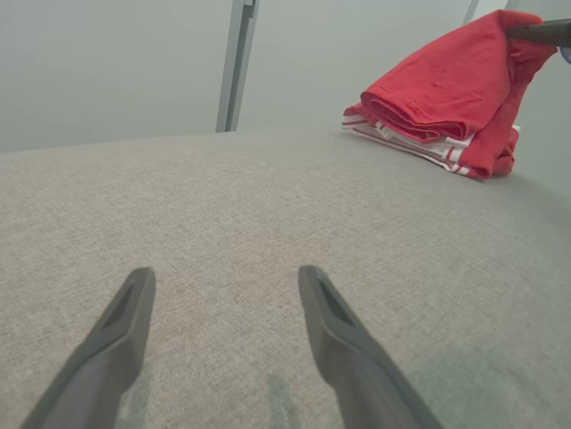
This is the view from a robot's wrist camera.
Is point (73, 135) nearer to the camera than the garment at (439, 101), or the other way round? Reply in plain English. Between the garment at (439, 101) and point (73, 135), the lens is nearest to the garment at (439, 101).
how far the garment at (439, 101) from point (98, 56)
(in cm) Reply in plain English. The 3D distance between the garment at (439, 101) and point (98, 56) comes to 51 centimeters.
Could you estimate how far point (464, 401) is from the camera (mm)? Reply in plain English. Looking through the camera, point (464, 401) is about 145 millimeters away.
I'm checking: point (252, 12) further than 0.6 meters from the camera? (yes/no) Yes.
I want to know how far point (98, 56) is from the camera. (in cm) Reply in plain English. Point (98, 56) appears at a camera distance of 57 centimeters.
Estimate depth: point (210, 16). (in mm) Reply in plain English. Along the camera's viewing axis, point (210, 16) is 691 millimeters out.
